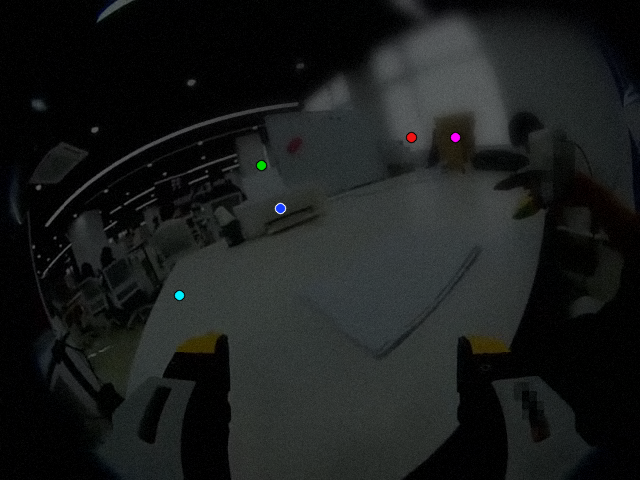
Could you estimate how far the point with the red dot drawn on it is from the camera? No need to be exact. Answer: 99in.
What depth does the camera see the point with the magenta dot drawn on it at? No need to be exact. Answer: 51in.
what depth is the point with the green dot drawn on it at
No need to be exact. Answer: 194in.
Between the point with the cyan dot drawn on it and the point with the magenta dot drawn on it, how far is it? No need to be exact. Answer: 72in.
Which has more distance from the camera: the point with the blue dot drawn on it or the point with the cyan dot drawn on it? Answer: The point with the blue dot drawn on it.
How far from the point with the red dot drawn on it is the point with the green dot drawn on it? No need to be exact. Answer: 152in.
